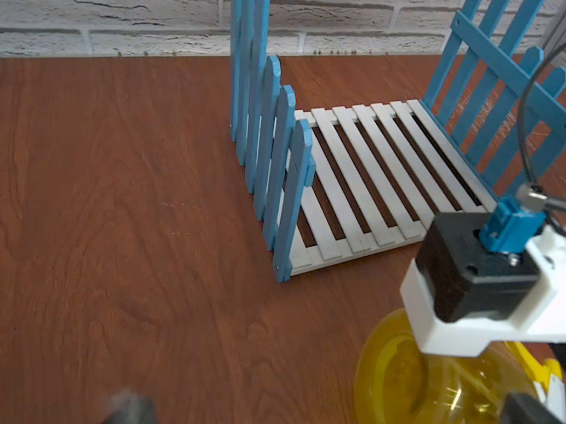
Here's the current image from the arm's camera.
1. lateral delta fingertips to the yellow container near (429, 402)
Measure in centimeters. Just the number. Count left as positive.
-5.1
2. How far is the yellow container in front of your fingers, counting only the direction they point? Measure in centimeters. Just the number.
6.4
